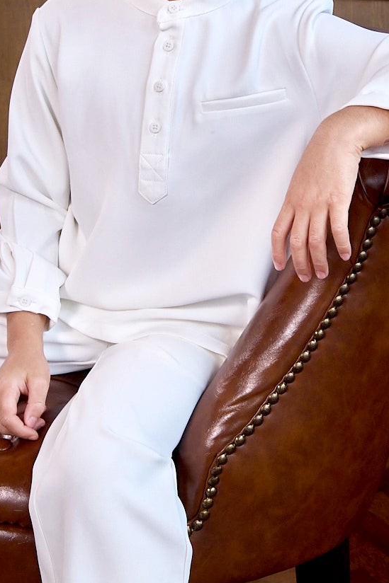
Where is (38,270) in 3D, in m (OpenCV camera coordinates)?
(-0.17, -0.02, 1.34)

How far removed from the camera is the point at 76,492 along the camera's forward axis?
3.47 feet

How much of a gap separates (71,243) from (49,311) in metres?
0.11

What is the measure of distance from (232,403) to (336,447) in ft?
0.36

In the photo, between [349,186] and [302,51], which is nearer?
[349,186]

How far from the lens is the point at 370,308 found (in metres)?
1.12

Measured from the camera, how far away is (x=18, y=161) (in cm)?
138

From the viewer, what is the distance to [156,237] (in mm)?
1319

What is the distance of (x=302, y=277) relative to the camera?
43.5 inches

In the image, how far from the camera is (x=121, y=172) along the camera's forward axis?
1.33m

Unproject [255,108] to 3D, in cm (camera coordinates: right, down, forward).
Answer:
(6, -19, 130)

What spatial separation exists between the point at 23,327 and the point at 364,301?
0.38 meters

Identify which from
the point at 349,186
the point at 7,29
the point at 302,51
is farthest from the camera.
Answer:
the point at 7,29

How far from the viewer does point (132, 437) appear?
1086mm

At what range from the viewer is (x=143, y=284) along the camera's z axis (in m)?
1.32

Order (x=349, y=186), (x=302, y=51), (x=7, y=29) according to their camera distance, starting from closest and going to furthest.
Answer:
(x=349, y=186)
(x=302, y=51)
(x=7, y=29)

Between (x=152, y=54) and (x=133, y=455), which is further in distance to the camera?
(x=152, y=54)

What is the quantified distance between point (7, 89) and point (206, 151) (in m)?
0.95

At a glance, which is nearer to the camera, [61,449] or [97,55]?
[61,449]

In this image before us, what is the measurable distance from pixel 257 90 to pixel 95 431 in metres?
0.43

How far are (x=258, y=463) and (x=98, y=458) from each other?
15cm

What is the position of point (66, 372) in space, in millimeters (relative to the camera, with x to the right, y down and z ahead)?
(-139, 87, 1368)

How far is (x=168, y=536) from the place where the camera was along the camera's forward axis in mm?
1075
